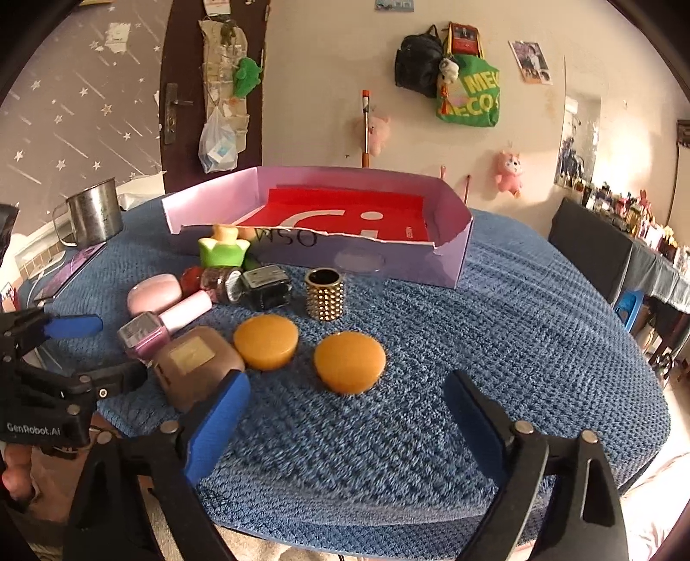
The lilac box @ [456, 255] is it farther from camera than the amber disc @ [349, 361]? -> Yes
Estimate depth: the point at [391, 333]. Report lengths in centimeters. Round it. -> Approximately 18 centimeters
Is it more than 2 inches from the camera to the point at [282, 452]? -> Yes
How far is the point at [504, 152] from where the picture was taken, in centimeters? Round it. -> Approximately 107 centimeters
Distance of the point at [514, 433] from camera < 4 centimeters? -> No
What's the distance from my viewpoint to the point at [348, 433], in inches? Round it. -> Approximately 5 inches
